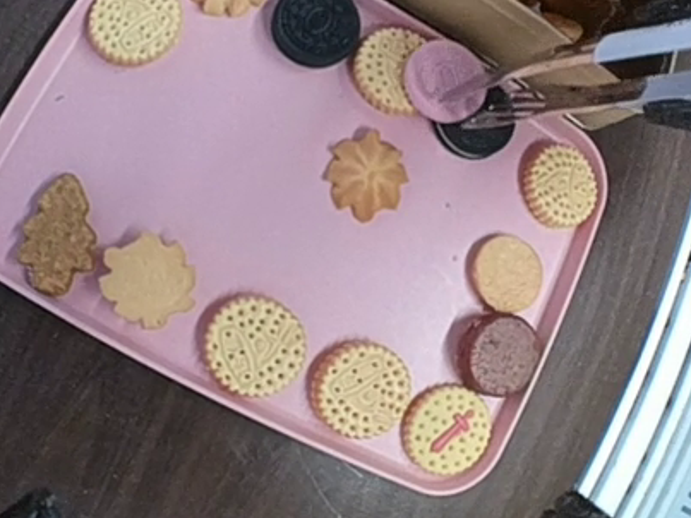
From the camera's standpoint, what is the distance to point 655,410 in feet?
1.107

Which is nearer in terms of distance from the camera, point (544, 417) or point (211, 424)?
point (211, 424)

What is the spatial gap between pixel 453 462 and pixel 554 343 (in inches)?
3.56

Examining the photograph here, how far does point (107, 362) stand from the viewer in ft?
0.852

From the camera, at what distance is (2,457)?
0.798ft

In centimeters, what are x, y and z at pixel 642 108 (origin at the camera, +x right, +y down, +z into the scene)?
(9.9, -4.8, 17.1)

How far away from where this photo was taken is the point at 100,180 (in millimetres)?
259

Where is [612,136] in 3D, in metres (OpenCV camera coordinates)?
(0.171, -0.076, 0.337)

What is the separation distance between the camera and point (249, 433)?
27.5cm

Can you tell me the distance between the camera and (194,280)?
0.843 ft

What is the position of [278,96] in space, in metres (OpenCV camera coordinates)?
(-0.033, -0.082, 0.282)

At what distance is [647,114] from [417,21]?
0.517ft

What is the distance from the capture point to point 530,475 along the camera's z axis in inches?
12.30

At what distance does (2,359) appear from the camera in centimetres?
24.6

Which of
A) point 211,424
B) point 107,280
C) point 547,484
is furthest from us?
point 547,484

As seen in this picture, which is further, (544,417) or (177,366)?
(544,417)

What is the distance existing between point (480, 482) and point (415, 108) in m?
0.207

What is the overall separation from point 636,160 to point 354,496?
26.8cm

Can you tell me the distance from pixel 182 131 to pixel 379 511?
0.222 metres

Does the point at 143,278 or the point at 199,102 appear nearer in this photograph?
the point at 143,278

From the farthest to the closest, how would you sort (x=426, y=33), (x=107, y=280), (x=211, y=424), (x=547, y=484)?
(x=547, y=484), (x=426, y=33), (x=211, y=424), (x=107, y=280)

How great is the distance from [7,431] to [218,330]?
0.400 feet

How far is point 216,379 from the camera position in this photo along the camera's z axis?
10.24 inches
